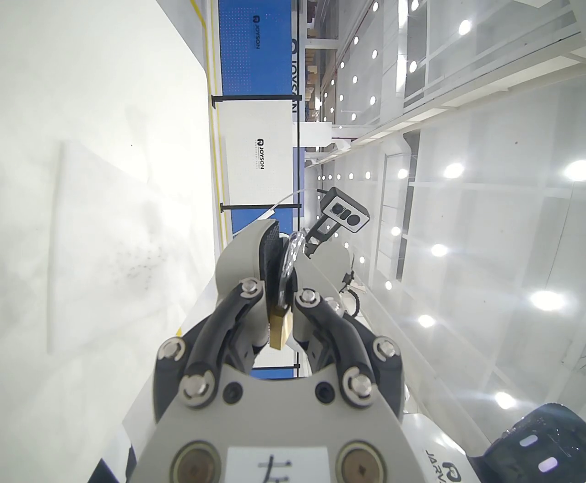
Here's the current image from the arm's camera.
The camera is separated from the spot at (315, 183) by 7.10 meters.
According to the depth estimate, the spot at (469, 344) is 3.79 meters from the camera.
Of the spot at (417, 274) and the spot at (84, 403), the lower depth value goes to the spot at (84, 403).
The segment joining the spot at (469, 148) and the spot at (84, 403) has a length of 5.06 meters.
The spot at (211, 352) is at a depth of 0.07 meters.
